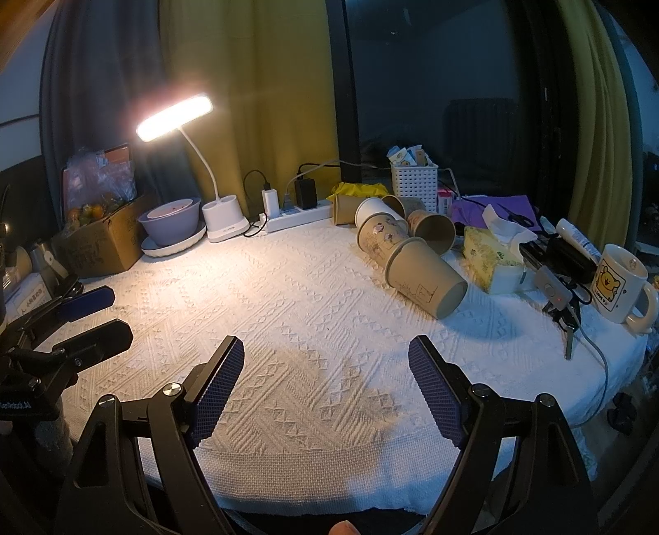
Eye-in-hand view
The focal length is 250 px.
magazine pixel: No magazine in view
depth order the spot at [462, 126] vs the tablecloth at [313, 329] - farther: The spot at [462, 126]
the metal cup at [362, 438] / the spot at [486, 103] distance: Metal cup not found
depth reading for the spot at [468, 263]: 0.354 meters
range the spot at [291, 155] to the toppled paper cup at [426, 280]: 0.438 meters
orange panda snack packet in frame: No
the spot at [367, 170] vs the tissue box farther: The spot at [367, 170]
